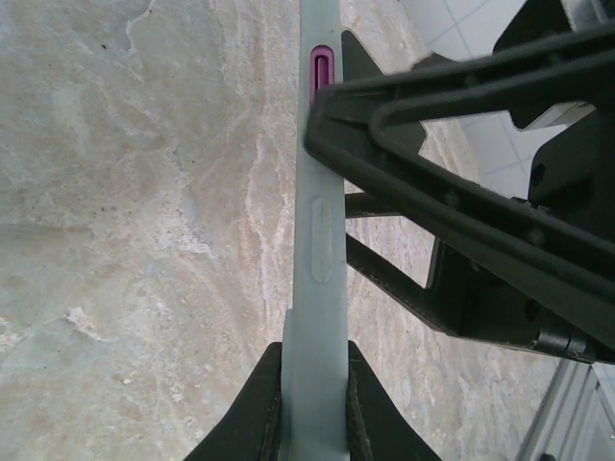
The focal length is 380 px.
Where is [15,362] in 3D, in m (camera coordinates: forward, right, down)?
(0.176, -0.138, 0.062)

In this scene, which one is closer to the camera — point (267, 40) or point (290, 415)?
point (290, 415)

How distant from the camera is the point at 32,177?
0.651ft

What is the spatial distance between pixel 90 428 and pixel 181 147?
0.563 feet

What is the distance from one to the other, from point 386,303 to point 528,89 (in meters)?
0.280

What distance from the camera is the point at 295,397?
7.1 centimetres

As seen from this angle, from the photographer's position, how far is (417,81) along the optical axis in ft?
0.245

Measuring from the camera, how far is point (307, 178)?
79 millimetres

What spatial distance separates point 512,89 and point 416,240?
32.2cm

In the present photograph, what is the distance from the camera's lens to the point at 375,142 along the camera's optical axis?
74 millimetres

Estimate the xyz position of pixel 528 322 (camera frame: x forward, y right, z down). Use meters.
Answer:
(0.113, 0.067, 0.027)

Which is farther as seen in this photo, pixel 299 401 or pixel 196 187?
pixel 196 187

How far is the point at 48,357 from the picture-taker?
0.603 feet

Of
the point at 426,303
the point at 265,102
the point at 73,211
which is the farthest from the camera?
the point at 265,102

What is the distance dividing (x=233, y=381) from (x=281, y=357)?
0.567 ft

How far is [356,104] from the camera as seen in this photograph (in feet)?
0.244

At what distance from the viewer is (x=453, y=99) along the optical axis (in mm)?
74

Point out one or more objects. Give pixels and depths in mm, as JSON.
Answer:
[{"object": "case", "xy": [321, 72], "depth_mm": 90}]
